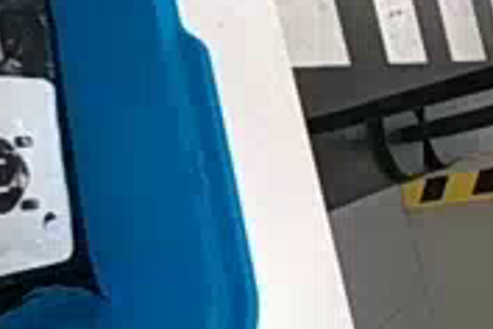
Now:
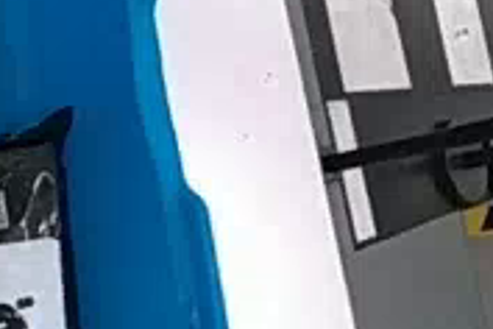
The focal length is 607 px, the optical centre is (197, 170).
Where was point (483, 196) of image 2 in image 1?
[420, 170]
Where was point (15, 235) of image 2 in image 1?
[9, 70]
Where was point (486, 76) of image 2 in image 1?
[419, 55]
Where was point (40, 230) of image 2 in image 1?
[33, 70]
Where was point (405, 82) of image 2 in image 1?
[344, 59]
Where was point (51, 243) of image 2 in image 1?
[45, 85]
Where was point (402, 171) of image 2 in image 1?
[346, 145]
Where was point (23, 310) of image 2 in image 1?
[21, 150]
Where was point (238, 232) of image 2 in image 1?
hidden
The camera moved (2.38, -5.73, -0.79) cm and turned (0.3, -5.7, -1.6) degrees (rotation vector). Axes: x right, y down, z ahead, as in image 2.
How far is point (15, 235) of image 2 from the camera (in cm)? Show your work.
In image 1: (9, 70)
Lens distortion: small
Without the rotation = (9, 70) rotated by (-0.3, 5.7, 1.6) degrees = (76, 71)
Disparity in y = 71 - 235 = -164 px
Pixels from centre = 71 - 170 = -99 px
Depth = (focal length · move down - pixels from centre · move ahead) / disparity = (607 · (-5.73) - (-99) · (-0.79)) / (-164) = (-3478.11 - 78.21) / (-164) = -3556.32 / (-164) = 21.7 cm
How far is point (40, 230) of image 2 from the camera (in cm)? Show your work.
In image 1: (33, 70)
Lens distortion: small
Without the rotation = (33, 70) rotated by (-0.3, 5.7, 1.6) degrees = (99, 72)
Disparity in y = 72 - 230 = -158 px
Pixels from centre = 72 - 170 = -98 px
Depth = (focal length · move down - pixels from centre · move ahead) / disparity = (607 · (-5.73) - (-98) · (-0.79)) / (-158) = (-3478.11 - 77.42) / (-158) = -3555.53 / (-158) = 22.5 cm
